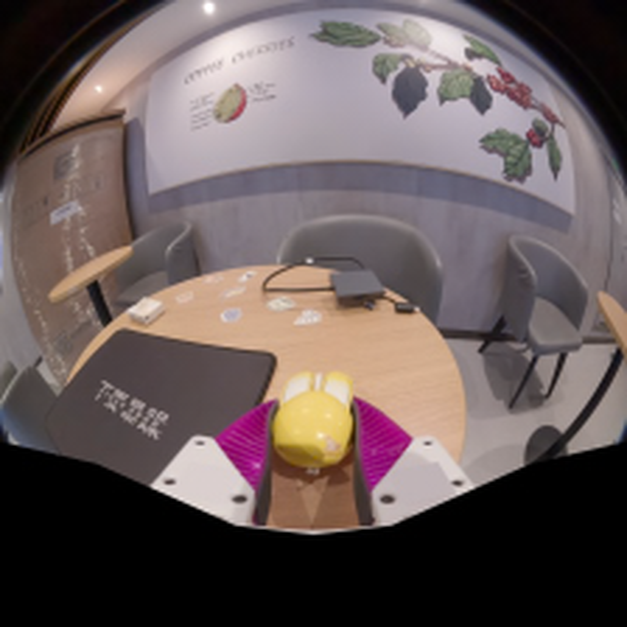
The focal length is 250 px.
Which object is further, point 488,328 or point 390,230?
point 488,328

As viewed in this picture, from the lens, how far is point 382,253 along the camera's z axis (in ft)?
3.441

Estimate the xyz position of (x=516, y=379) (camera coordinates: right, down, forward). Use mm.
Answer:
(1255, 413, 1069)

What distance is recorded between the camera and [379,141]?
3.100 feet

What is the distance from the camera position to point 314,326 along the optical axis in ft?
1.055

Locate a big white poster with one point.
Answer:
[337,99]

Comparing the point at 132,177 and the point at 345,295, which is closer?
the point at 345,295

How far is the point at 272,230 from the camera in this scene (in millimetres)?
1372

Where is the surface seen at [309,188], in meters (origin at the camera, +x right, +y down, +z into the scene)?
(-0.025, -0.659, 1.190)

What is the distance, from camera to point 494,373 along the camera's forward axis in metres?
1.151

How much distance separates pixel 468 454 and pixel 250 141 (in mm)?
1911

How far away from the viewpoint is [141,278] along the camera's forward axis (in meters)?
1.504

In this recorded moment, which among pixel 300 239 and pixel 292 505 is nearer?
pixel 292 505

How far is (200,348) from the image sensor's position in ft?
0.918

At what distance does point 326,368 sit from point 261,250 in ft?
4.351

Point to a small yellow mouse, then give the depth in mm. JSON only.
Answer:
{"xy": [312, 426], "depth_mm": 121}

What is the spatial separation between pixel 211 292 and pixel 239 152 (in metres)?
1.129

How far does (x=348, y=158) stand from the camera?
1036 mm

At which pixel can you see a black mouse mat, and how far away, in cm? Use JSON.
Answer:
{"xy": [155, 384], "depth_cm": 22.5}

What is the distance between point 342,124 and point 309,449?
1.295 m
